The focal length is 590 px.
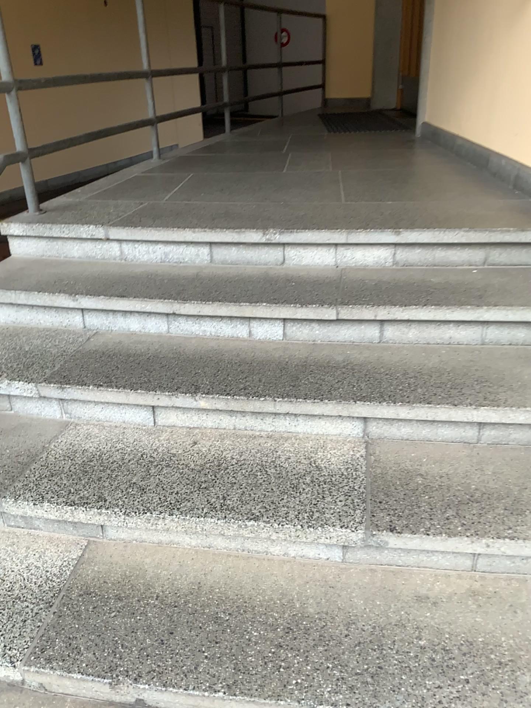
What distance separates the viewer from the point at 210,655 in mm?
1208

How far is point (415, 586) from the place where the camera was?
4.41ft

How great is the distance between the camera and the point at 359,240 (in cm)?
201

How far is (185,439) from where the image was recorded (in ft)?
5.47

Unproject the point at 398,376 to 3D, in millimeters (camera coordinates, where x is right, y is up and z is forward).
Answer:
(381, -85, 1670)

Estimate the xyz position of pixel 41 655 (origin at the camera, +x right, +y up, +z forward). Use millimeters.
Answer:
(-467, -647, 1229)

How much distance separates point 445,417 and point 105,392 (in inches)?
37.4

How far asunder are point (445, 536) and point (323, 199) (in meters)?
1.48

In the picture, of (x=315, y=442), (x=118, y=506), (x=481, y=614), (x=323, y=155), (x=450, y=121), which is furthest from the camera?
(x=323, y=155)

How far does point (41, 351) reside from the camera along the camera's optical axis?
1.89 meters

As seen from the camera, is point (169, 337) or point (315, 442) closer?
point (315, 442)

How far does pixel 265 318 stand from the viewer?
73.8 inches

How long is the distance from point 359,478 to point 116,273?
115cm

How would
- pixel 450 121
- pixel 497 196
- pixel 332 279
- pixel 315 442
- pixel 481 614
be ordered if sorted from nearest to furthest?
1. pixel 481 614
2. pixel 315 442
3. pixel 332 279
4. pixel 497 196
5. pixel 450 121

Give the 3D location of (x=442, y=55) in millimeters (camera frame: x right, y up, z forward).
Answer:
(1033, 1687, 3404)

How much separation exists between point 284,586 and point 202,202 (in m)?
1.61

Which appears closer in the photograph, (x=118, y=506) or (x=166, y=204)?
(x=118, y=506)

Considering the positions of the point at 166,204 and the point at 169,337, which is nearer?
the point at 169,337

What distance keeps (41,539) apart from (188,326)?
0.78 m

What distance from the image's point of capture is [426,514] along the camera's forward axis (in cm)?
136

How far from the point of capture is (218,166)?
11.1 feet

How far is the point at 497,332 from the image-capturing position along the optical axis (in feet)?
5.87

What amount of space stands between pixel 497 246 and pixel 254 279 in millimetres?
837
